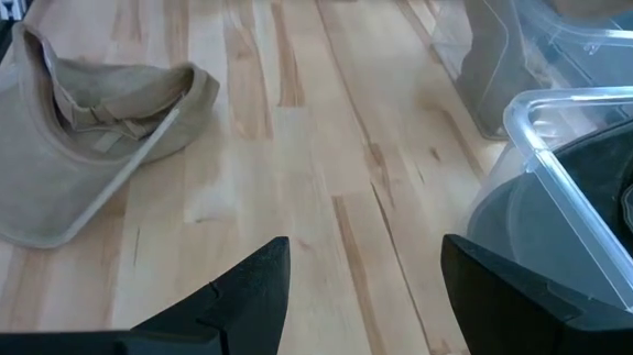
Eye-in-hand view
In gripper coordinates, how is the tan hat at pixel <90, 119> offset from the fingertips (inches)? Roughly is fine. Tell me briefly.
Shift 9 inches left, 0 inches up and 9 inches forward.
